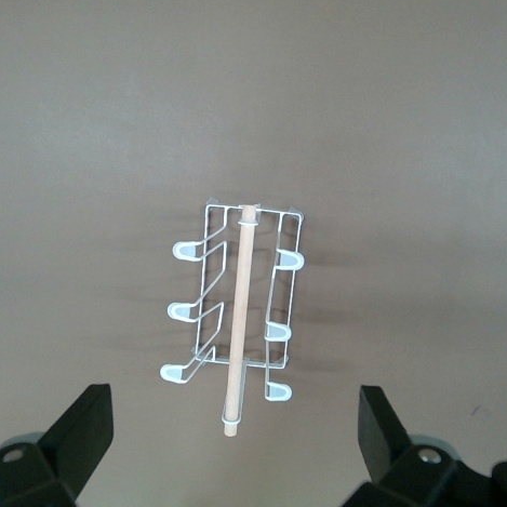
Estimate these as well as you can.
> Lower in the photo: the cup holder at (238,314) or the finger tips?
the finger tips
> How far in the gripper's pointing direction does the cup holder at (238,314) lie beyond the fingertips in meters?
0.264
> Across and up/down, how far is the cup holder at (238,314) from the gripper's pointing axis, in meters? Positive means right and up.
-0.014, -0.024
